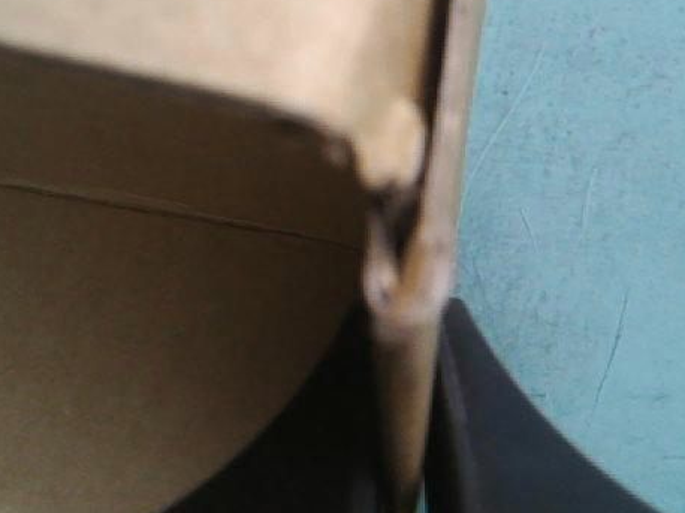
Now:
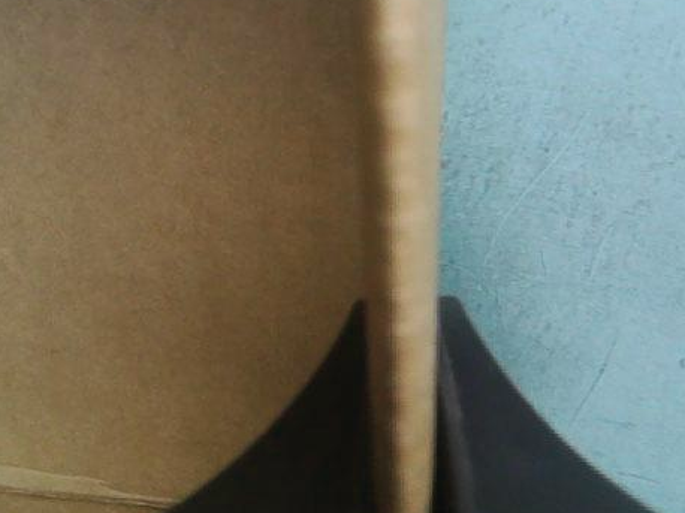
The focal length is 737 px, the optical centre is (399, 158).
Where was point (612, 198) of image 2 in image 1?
[590, 134]
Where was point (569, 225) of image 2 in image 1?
[547, 173]
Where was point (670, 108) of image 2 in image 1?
[635, 26]
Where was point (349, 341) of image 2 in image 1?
on the gripper
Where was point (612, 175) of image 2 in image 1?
[585, 110]
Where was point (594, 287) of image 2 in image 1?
[590, 240]
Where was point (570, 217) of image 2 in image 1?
[547, 164]
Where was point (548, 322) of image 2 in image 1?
[544, 290]
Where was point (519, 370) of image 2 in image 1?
[521, 353]
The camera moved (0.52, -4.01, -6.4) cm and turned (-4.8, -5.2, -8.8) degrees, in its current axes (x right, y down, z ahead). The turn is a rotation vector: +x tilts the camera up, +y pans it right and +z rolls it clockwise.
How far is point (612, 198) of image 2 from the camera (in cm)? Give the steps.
Same point in image 1: (590, 134)
Lens distortion: small
Without the rotation = (590, 134) rotated by (4.8, 5.2, 8.8) degrees = (670, 106)
Shift in y = 106 - 198 = -92 px
Pixels from centre = 106 - 158 = -52 px
Depth = (focal length · move down - pixels from centre · move ahead) / shift = (737 · (-4.01) - (-52) · (-6.4)) / (-92) = (-2955.37 - 332.8) / (-92) = -3288.17 / (-92) = 35.7 cm
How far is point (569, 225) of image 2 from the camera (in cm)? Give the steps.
Same point in image 1: (547, 173)
Lens distortion: small
Without the rotation = (547, 173) rotated by (4.8, 5.2, 8.8) degrees = (619, 139)
Shift in y = 139 - 225 = -86 px
Pixels from centre = 139 - 158 = -19 px
Depth = (focal length · move down - pixels from centre · move ahead) / shift = (737 · (-4.01) - (-19) · (-6.4)) / (-86) = (-2955.37 - 121.6) / (-86) = -3076.97 / (-86) = 35.8 cm
